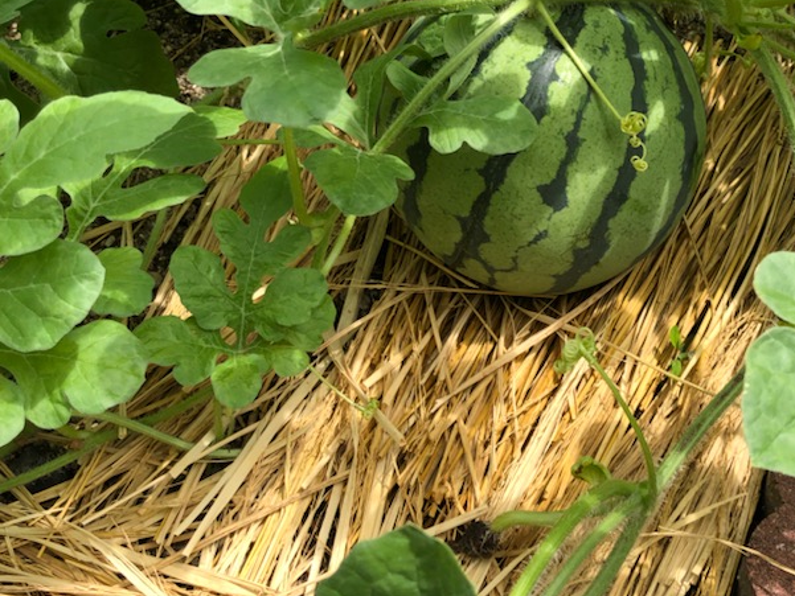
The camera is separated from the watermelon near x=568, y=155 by 39.6 inches.
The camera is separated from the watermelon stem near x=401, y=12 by 37.3 inches.
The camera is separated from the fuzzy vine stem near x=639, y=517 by 38.5 inches.
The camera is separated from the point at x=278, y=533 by 41.2 inches.
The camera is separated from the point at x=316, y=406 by 42.8 inches.
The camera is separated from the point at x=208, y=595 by 40.1 inches.
